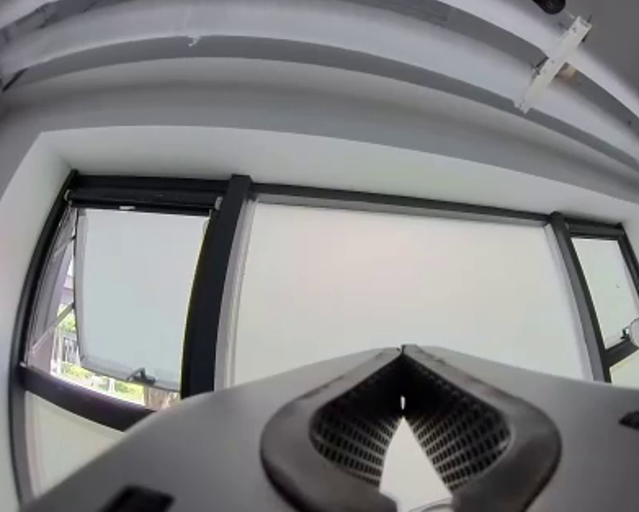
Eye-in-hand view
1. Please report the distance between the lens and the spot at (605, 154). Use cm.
72.3 centimeters
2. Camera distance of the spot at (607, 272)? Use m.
0.883 meters
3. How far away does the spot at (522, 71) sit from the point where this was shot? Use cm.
53.2 centimeters
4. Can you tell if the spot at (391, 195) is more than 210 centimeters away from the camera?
No
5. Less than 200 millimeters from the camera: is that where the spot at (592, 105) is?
No
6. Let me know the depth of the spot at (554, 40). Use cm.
37.5 centimeters
